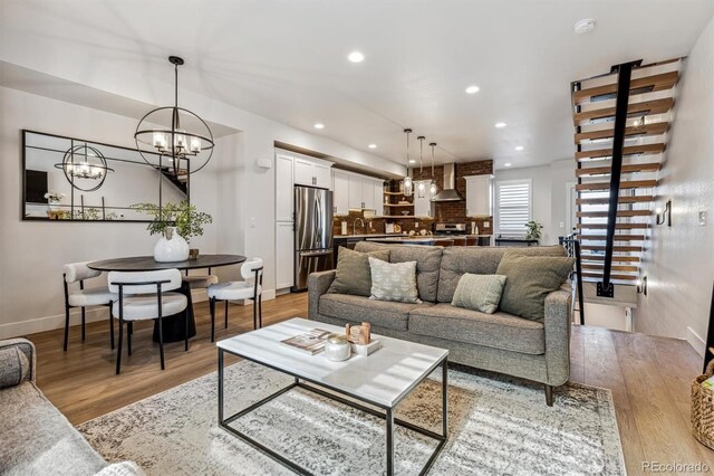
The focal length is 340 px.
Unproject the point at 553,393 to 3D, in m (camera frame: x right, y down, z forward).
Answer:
(1.25, 0.99, 2.15)

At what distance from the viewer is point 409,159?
795 cm

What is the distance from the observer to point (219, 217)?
5082 millimetres

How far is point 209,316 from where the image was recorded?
4.10 m

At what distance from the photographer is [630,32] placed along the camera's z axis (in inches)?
112

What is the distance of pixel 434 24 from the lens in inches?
107

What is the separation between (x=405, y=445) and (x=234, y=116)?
4349mm

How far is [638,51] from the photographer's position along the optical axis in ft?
10.3

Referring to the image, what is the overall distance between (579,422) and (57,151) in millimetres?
5080

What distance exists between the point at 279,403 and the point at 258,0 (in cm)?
276

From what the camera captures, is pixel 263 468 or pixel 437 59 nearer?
pixel 263 468

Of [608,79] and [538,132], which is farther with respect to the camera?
[538,132]

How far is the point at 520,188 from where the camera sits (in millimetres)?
8766

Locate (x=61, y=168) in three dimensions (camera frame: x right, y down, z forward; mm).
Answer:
(-3142, -742, 3613)

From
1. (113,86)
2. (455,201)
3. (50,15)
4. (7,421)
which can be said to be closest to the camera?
(7,421)

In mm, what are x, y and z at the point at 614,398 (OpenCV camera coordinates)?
(1594, 992, 2104)

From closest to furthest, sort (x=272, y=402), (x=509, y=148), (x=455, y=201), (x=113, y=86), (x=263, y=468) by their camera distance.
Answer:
1. (x=263, y=468)
2. (x=272, y=402)
3. (x=113, y=86)
4. (x=509, y=148)
5. (x=455, y=201)

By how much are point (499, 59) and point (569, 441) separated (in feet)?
10.4

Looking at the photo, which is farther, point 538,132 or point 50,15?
point 538,132

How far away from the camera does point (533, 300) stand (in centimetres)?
223

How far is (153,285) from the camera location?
2590mm

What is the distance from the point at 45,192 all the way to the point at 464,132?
5.72 m

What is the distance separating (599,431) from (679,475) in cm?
32
